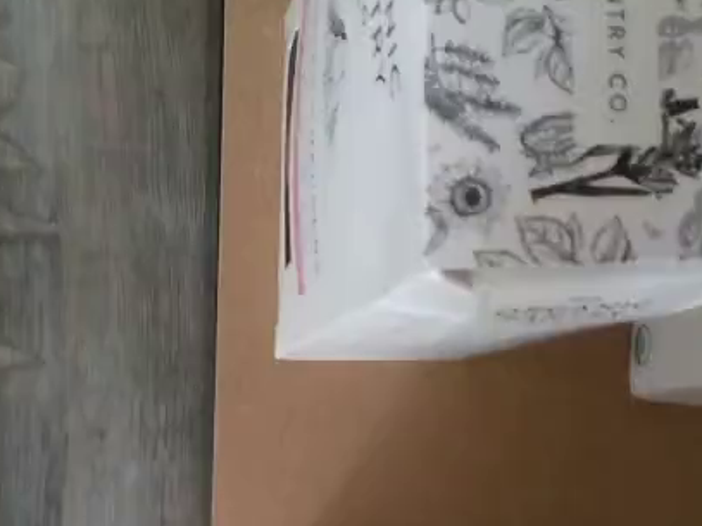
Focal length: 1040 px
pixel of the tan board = [445, 461]
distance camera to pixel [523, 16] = 177 mm.
